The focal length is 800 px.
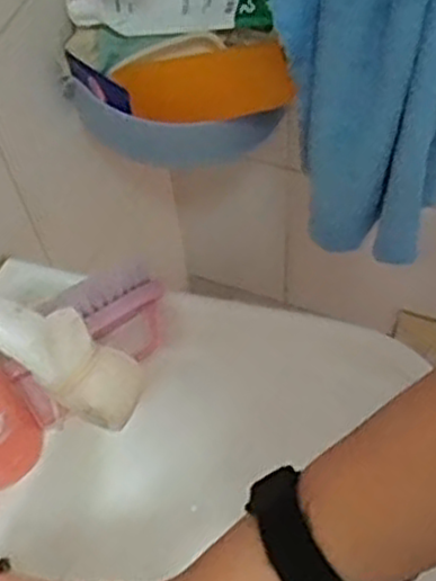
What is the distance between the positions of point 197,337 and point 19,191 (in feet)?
0.647

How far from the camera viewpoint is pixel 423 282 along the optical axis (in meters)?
1.058

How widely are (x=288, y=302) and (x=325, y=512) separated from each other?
0.882m

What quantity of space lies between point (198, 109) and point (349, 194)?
0.140 meters

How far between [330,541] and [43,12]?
483 mm

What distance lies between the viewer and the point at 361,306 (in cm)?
116.5

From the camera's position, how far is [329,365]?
0.658 meters

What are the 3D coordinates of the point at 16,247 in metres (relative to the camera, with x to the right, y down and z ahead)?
(-0.176, -0.039, 0.722)

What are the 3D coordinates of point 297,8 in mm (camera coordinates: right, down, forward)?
(53, -187, 518)

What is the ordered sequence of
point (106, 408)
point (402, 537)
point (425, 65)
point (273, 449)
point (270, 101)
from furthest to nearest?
1. point (273, 449)
2. point (270, 101)
3. point (425, 65)
4. point (106, 408)
5. point (402, 537)

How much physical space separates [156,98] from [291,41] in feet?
0.451

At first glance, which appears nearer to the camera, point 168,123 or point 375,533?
point 375,533

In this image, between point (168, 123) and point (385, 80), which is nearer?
point (385, 80)

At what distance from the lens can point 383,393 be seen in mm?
653

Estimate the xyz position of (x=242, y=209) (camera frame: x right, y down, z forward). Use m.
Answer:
(0.033, -0.105, 1.033)

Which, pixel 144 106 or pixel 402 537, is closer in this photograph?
pixel 402 537

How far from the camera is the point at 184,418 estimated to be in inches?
27.23

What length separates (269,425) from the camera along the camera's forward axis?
27.24 inches

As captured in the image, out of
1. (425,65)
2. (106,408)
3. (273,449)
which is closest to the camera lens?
(106,408)

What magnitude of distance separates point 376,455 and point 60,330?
0.144m

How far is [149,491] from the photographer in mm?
714

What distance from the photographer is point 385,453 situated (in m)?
0.332

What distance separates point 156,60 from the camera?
2.080 ft
